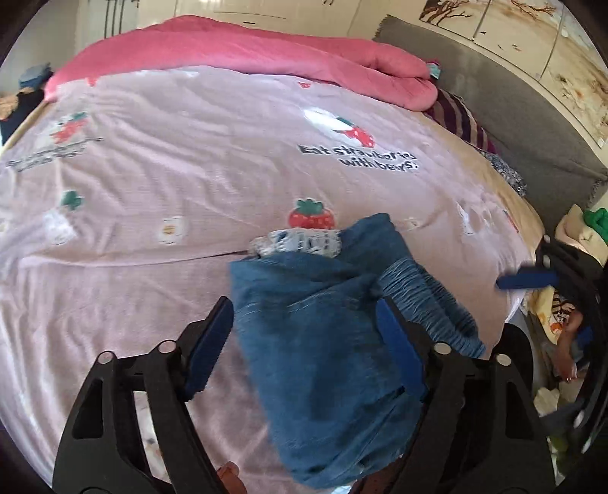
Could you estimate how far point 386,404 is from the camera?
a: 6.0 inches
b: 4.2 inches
b
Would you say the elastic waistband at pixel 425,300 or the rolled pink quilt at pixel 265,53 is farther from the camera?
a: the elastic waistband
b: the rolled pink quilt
b
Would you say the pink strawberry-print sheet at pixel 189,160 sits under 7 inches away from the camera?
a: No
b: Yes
a
